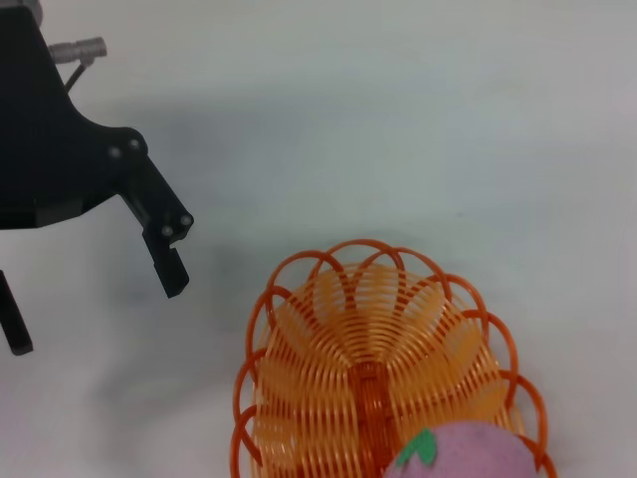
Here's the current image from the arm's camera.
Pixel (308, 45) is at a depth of 0.483 m.
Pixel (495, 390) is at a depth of 0.266 m.
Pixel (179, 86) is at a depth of 0.458 m.
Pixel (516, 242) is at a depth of 0.356 m.
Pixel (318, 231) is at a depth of 0.367 m.
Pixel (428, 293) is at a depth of 0.300 m.
